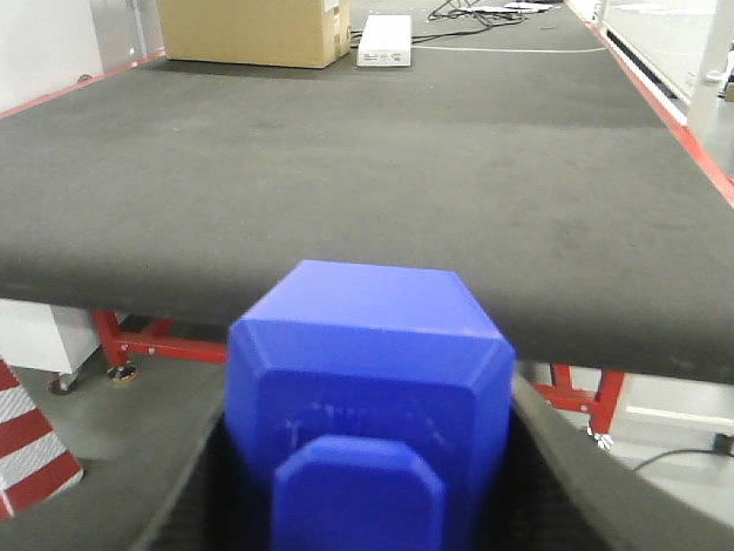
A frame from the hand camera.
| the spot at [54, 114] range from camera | 1163 mm |
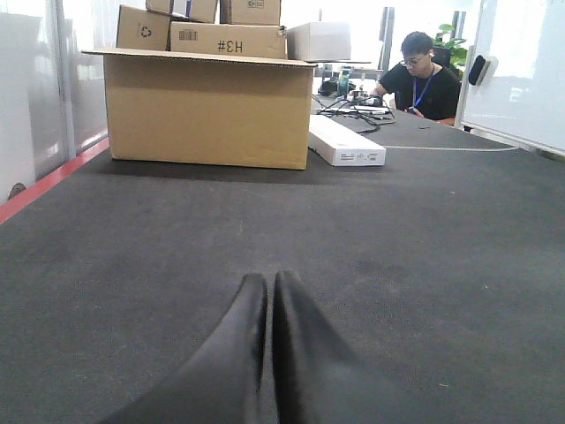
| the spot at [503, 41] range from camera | 1584 mm |
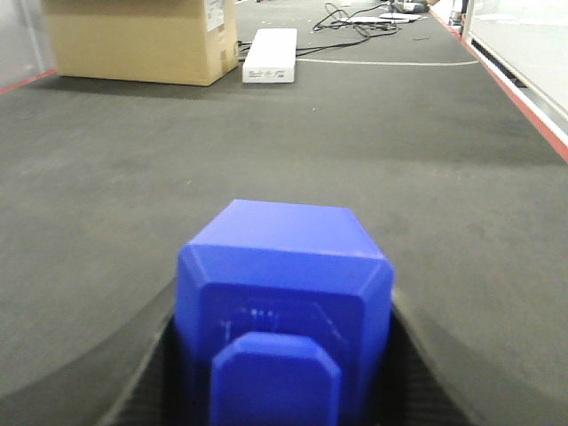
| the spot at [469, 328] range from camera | 428 mm |
